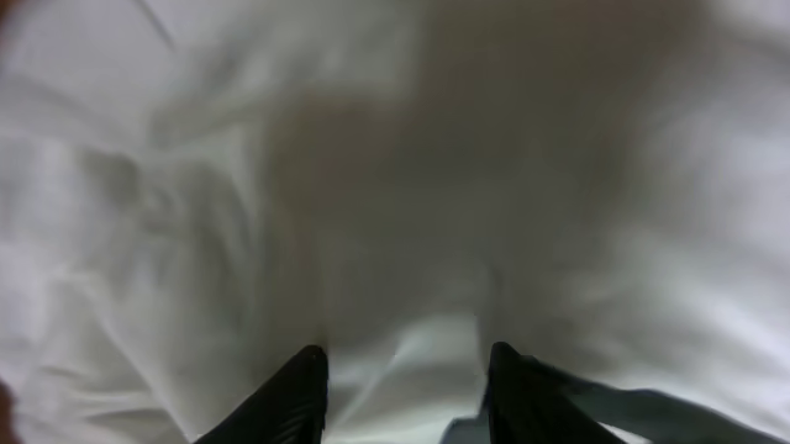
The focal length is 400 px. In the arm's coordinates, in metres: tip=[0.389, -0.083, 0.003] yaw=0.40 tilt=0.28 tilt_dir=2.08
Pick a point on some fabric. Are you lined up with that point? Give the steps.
Fabric: at (410, 180)
Where the gripper would land: (394, 352)
Error right in the picture ≈ 0.003 m
Error up in the picture ≈ 0.043 m
Picture right, in the arm's axes = (cos(yaw), sin(yaw)) = (cos(0.40), sin(0.40)) = (0.921, 0.389)
Picture up, in the arm's axes = (-sin(yaw), cos(yaw)) = (-0.389, 0.921)
Move = error right × picture right + error up × picture up = 0.003 × (0.921, 0.389) + 0.043 × (-0.389, 0.921) = (-0.014, 0.041) m
Goal = tip + move = (0.389, -0.083) + (-0.014, 0.041) = (0.375, -0.042) m
Distance to move = √((-0.014)² + 0.041²) = 0.043 m
Lined up (within 0.02 m)? 0.043 ≥ 0.02, so no
